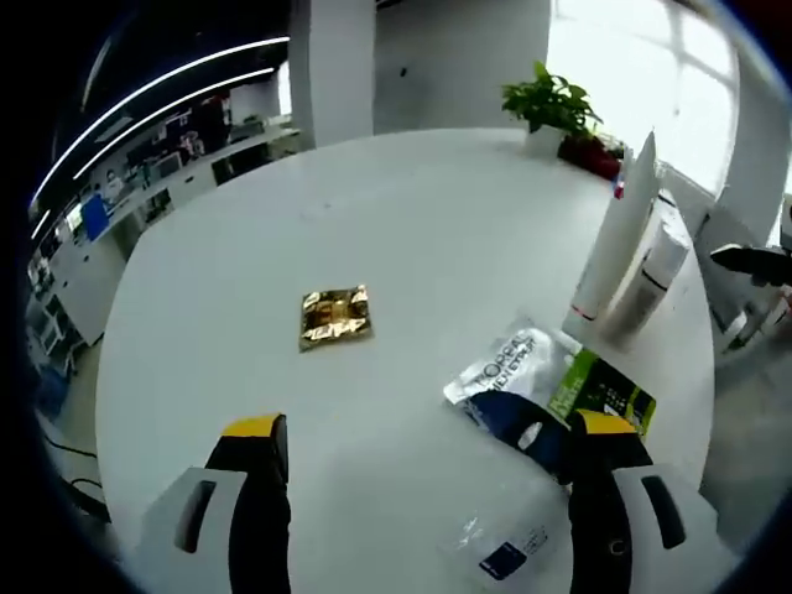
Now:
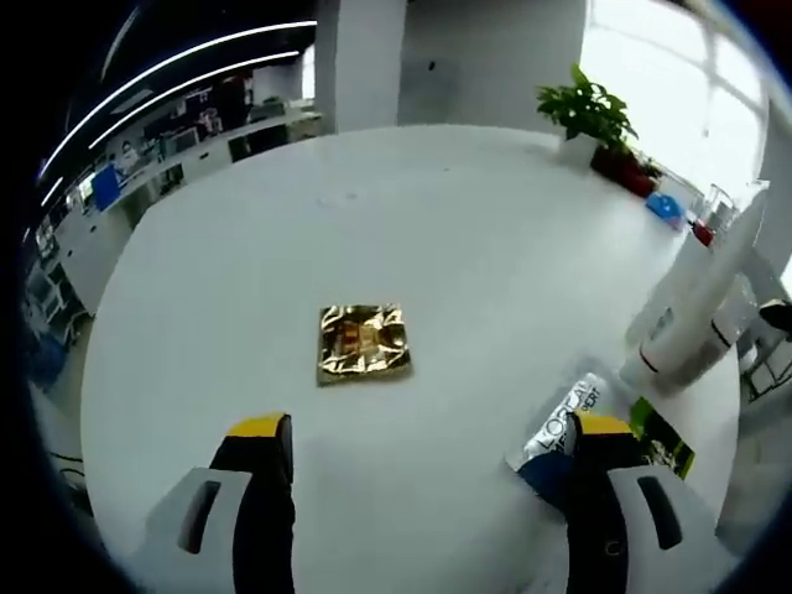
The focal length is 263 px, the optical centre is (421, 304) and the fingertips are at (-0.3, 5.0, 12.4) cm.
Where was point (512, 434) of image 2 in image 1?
[454, 376]
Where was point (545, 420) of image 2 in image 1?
[482, 364]
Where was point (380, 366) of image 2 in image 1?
[348, 330]
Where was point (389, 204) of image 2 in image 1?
[360, 210]
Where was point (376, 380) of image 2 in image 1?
[345, 341]
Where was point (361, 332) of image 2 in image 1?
[334, 308]
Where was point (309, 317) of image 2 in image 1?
[293, 303]
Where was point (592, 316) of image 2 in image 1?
[535, 281]
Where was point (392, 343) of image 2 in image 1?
[359, 314]
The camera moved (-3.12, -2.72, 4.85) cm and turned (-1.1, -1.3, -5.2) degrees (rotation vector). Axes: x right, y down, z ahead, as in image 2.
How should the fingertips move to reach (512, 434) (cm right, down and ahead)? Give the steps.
Same point in image 1: (454, 376)
Lens distortion: too large to triangulate
Estimated depth ≈ 13.6 cm
Right of the camera ≈ 5.5 cm
Down from the camera ≈ 7.8 cm
Offset = (right, down, depth) − fingertips = (5.5, 7.8, 13.6) − (-0.3, 5.0, 12.4) = (5.8, 2.8, 1.2) cm
Between the fingers? no
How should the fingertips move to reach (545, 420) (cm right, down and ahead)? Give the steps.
Same point in image 1: (482, 364)
Lens distortion: too large to triangulate
Estimated depth ≈ 14.1 cm
Right of the camera ≈ 7.8 cm
Down from the camera ≈ 7.3 cm
Offset = (right, down, depth) − fingertips = (7.8, 7.3, 14.1) − (-0.3, 5.0, 12.4) = (8.1, 2.3, 1.7) cm
Between the fingers? no
